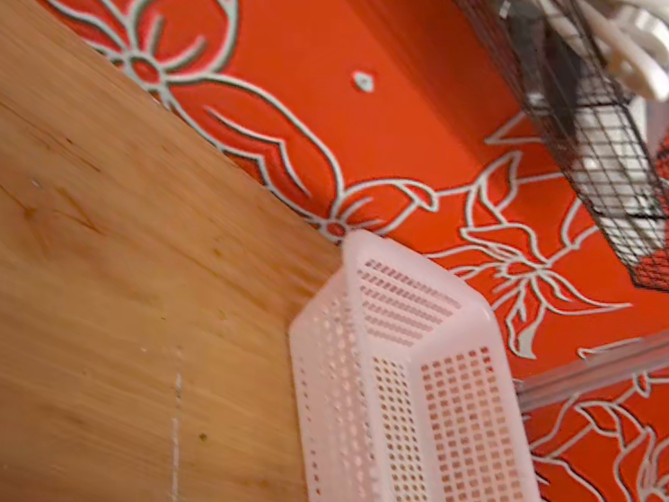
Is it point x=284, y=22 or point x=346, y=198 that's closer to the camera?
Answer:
It looks like point x=284, y=22 is nearer.
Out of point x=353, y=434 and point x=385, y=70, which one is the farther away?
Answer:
Point x=385, y=70 is more distant.
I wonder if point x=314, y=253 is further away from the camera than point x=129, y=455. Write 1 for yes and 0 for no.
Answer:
1
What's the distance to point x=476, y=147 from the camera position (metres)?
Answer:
Looks like 0.583 meters.
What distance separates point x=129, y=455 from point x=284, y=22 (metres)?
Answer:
Roughly 0.318 meters in a straight line.
